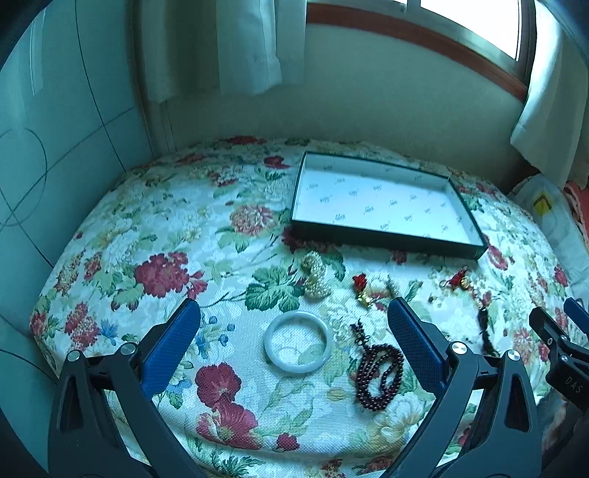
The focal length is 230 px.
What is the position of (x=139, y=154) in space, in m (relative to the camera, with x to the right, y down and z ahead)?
(-0.503, -0.270, 0.576)

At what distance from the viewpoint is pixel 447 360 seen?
0.201 ft

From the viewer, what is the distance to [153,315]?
22.3cm

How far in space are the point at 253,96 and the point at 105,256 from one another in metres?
0.554

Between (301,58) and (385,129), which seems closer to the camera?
(301,58)

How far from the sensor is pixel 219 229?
324 mm

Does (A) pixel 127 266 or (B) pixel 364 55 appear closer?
(A) pixel 127 266

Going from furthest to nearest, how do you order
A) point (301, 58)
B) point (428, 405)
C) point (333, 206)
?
point (301, 58), point (333, 206), point (428, 405)

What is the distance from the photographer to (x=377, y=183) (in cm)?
42.4

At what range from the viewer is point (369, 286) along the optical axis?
26.7 cm

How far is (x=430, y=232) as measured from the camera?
0.333 meters

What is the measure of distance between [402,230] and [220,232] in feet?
0.921

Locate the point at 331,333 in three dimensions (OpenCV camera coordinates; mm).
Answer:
(40, 102, 225)

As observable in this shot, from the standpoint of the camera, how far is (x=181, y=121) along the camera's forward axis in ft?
2.010

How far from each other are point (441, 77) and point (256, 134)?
60.4cm

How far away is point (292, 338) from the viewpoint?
8.69 inches

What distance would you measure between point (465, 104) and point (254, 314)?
808 mm

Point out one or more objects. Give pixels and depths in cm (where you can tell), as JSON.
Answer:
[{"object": "flowered bedspread", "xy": [228, 220], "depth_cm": 33.8}, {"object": "pale jade-like bangle", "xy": [298, 342]}, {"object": "tray", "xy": [387, 200], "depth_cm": 38.6}, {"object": "small red-and-gold charm", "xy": [363, 290], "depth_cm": 25.5}]
